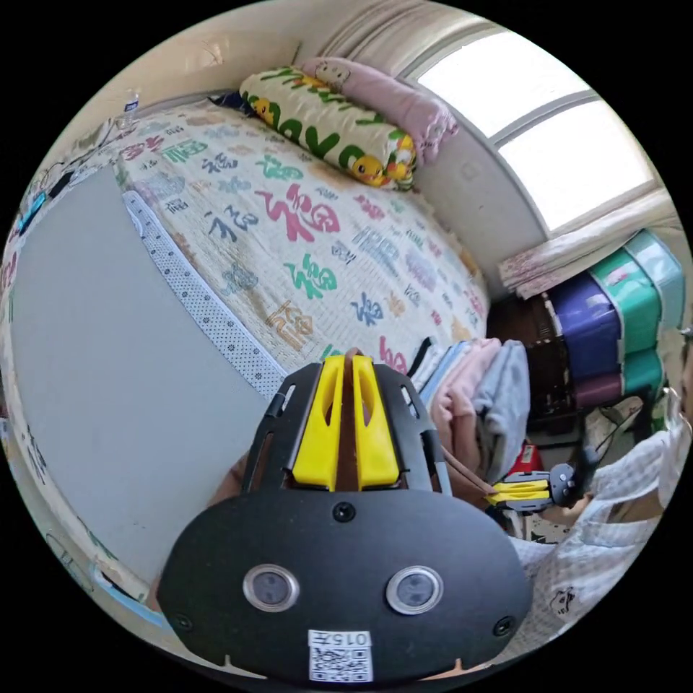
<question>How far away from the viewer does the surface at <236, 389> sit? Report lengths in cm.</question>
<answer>23.2 centimeters</answer>
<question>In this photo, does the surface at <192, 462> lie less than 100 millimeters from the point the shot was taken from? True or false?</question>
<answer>False</answer>
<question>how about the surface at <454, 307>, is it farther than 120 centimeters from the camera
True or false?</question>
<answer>False</answer>
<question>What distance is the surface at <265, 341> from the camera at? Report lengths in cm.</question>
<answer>27.0 centimeters</answer>
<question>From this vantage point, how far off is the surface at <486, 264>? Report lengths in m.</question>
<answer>0.914 meters</answer>
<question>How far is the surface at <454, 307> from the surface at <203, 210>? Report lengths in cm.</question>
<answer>71.5 centimeters</answer>
